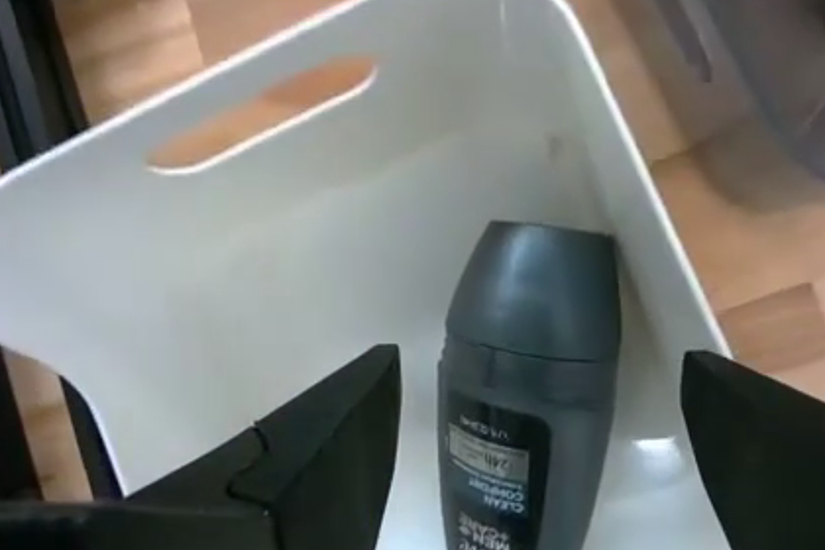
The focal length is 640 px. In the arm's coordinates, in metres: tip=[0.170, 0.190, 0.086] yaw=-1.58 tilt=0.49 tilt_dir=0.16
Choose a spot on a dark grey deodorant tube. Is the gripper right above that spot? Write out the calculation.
Dark grey deodorant tube: pixel (529, 358)
Spot straight below the gripper: (544, 368)
Offset right in the image ~ -0.003 m
Offset up in the image ~ 0.002 m
Image right, in the arm's axes = (cos(yaw), sin(yaw)) = (cos(-1.58), sin(-1.58)) = (-0.009, -1.000)
Image up, in the arm's axes = (-sin(yaw), cos(yaw)) = (1.000, -0.009)
Move = offset right * image right + offset up * image up = -0.003 * (-0.009, -1.000) + 0.002 * (1.000, -0.009) = (0.002, 0.003) m
Target = tip + move = (0.170, 0.190) + (0.002, 0.003) = (0.172, 0.193) m
Length of the move = sqrt(0.002**2 + 0.003**2) = 0.004 m
Lined up (within 0.02 m)? 0.004 < 0.02, so yes
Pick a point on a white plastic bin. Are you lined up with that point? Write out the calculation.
White plastic bin: pixel (197, 283)
Spot straight below the gripper: (544, 368)
Offset right in the image ~ -0.107 m
Offset up in the image ~ 0.024 m
Image right, in the arm's axes = (cos(yaw), sin(yaw)) = (cos(-1.58), sin(-1.58)) = (-0.009, -1.000)
Image up, in the arm's axes = (-sin(yaw), cos(yaw)) = (1.000, -0.009)
Move = offset right * image right + offset up * image up = -0.107 * (-0.009, -1.000) + 0.024 * (1.000, -0.009) = (0.025, 0.107) m
Target = tip + move = (0.170, 0.190) + (0.025, 0.107) = (0.195, 0.297) m
Length of the move = sqrt(0.025**2 + 0.107**2) = 0.110 m
Lined up (within 0.02 m)? 0.110 >= 0.02, so no
